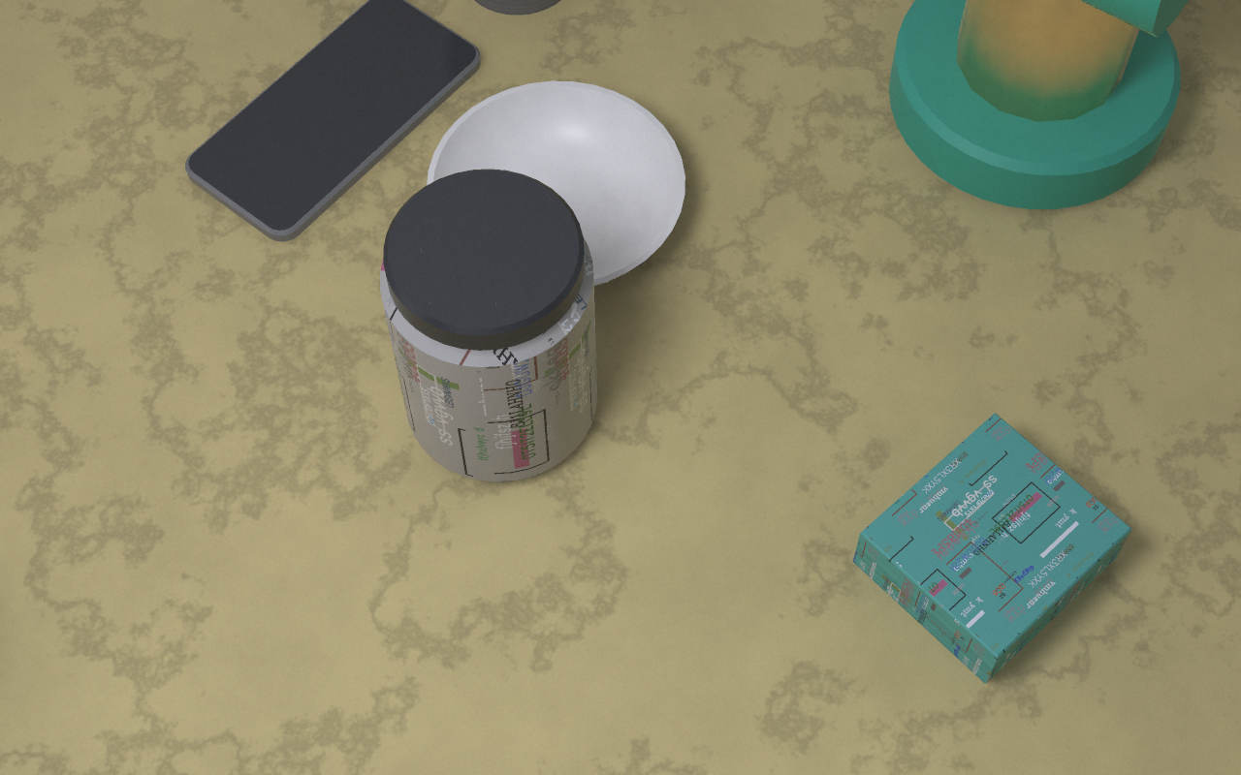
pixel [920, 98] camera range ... 34.3 in
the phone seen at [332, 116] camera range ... 35.4 in
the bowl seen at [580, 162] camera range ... 35.1 in
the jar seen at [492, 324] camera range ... 27.7 in
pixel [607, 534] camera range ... 31.3 in
